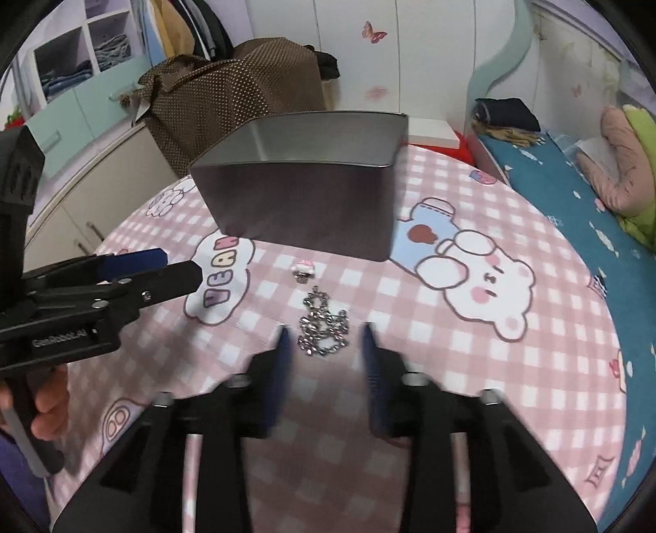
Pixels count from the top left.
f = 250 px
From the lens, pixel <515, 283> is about 13.6cm away.
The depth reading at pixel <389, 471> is 8.8cm.
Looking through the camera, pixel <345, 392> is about 11.7cm away.
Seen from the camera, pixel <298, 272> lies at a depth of 16.7cm.
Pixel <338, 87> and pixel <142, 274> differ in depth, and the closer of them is pixel <142, 274>.
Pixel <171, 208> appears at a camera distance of 25.7cm.
